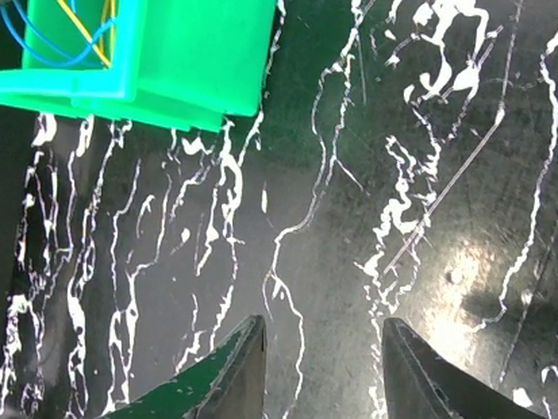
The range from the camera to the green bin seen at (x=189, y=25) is 0.22 meters.
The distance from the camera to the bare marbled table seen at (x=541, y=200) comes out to 0.17 meters.
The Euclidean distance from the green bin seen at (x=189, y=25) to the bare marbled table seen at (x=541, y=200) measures 0.15 meters.
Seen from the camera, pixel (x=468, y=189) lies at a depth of 0.19 meters.
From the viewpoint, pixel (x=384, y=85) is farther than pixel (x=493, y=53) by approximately 0.03 meters.
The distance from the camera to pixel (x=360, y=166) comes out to 0.22 meters.
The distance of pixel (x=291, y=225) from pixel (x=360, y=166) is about 0.04 meters.
